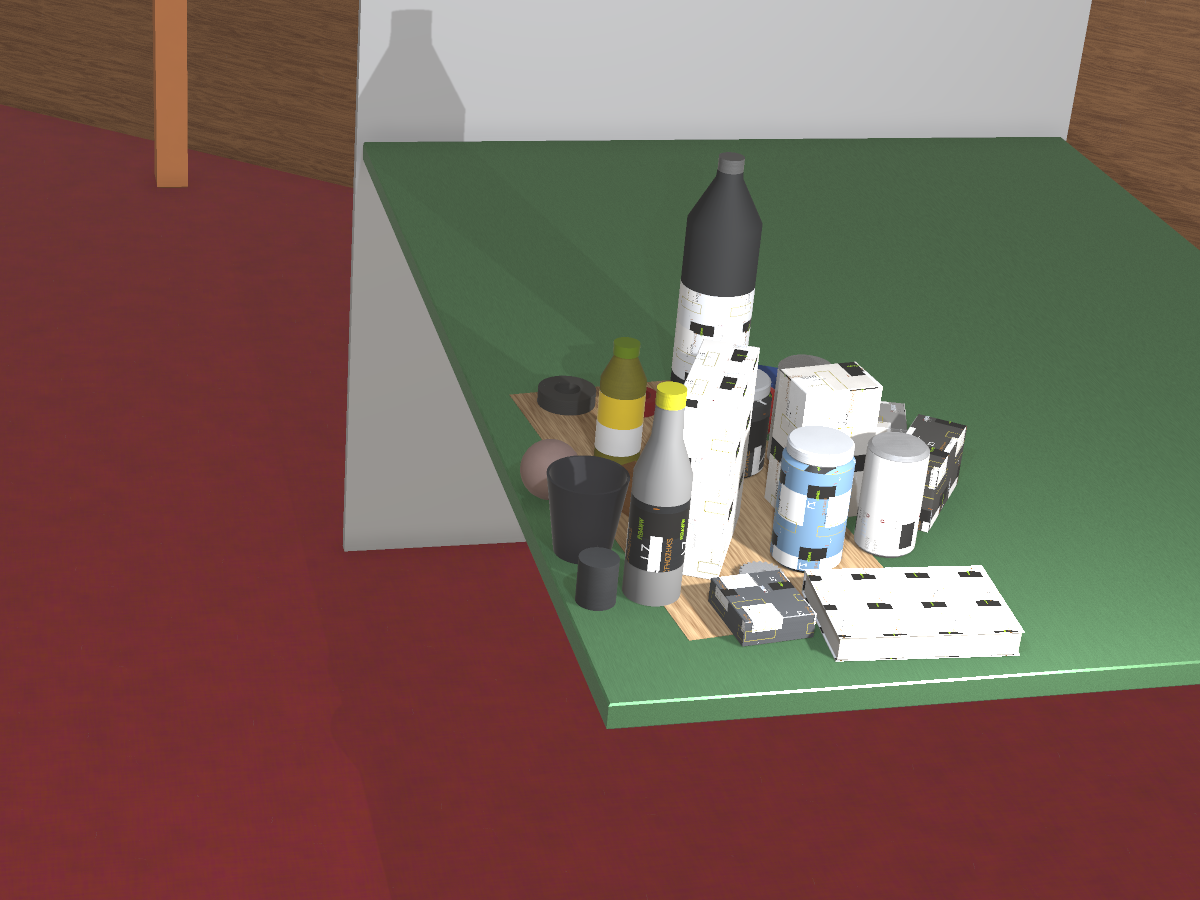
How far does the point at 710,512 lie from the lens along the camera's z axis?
7.467 ft

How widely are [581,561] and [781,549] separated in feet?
0.774

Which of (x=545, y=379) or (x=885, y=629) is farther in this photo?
(x=545, y=379)

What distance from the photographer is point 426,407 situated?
3.649 m

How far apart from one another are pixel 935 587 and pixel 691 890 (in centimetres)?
88.6

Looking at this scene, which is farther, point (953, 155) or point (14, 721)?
point (953, 155)

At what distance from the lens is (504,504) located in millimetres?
3771

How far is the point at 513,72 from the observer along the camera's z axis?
3.418 meters

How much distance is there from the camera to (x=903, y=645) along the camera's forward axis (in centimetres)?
219.6

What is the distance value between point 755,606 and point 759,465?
335 millimetres

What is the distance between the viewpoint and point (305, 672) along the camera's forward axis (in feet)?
11.166

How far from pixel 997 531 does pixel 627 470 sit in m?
0.416

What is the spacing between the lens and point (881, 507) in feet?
7.720

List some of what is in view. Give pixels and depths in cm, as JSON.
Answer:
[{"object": "bottle", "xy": [621, 404], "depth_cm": 248.0}, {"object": "can", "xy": [891, 494], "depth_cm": 234.3}]

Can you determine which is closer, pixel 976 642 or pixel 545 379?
pixel 976 642

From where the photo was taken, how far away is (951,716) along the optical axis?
343.6 centimetres

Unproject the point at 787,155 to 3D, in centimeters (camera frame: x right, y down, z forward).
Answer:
(29.5, -46.4, 351.0)

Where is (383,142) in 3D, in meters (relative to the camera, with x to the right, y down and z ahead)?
(-0.332, -0.472, 3.417)
